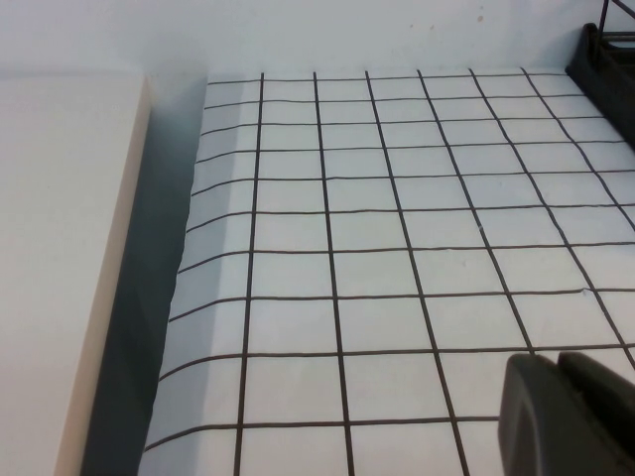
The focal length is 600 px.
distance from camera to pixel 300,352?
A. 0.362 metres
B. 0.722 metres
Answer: A
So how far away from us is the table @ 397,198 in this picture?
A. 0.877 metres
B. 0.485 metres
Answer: B
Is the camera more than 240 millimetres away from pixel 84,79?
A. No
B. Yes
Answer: B
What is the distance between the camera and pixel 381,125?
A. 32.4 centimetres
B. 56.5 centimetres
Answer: B
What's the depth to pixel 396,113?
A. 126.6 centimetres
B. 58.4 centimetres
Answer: B
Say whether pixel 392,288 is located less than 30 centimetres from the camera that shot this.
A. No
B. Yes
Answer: A
